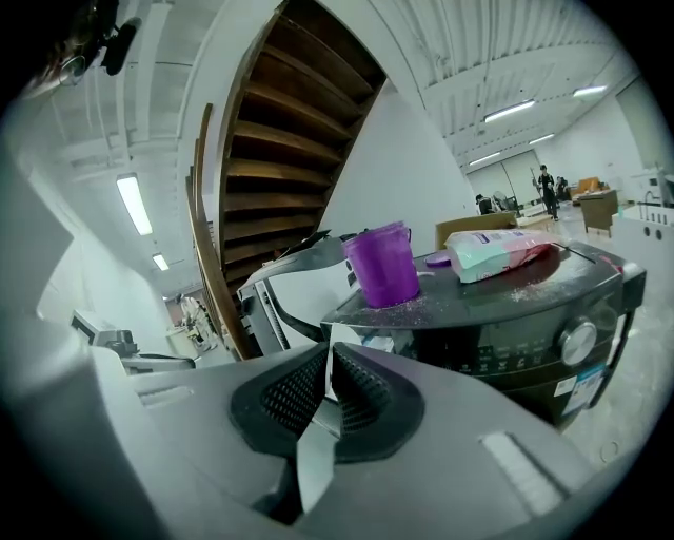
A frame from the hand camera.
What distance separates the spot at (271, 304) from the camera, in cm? 70.4 cm
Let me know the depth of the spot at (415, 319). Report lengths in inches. 9.5 in
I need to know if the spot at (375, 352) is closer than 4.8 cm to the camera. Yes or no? no
